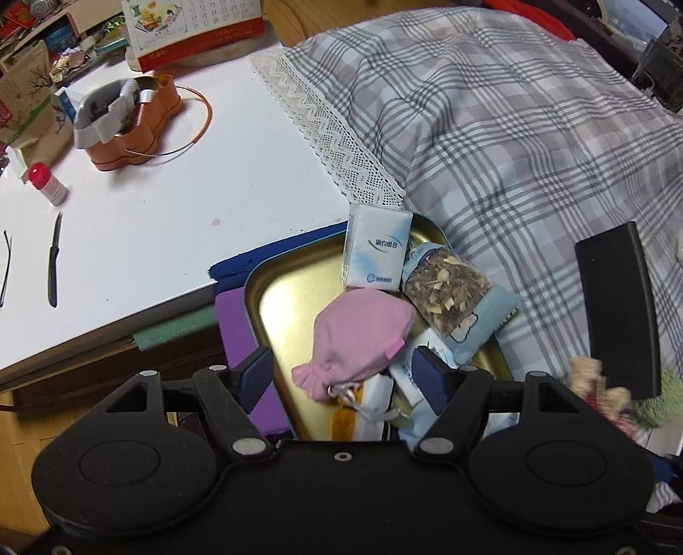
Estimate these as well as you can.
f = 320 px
* **front-most of the point at (401, 142), the point at (324, 117):** The point at (401, 142)
* **the point at (256, 209) to the point at (283, 296) depth separation:** 5.4 cm
* **the point at (594, 188) camera distance:** 29.6 cm
* **the point at (368, 372) z-depth:** 23.7 cm
* **Euclidean the point at (256, 209)–the point at (401, 142):** 18.3 cm
* **the point at (156, 97) depth (from camera):** 35.9 cm
* **the point at (594, 188) distance from the point at (324, 117):** 37.4 cm
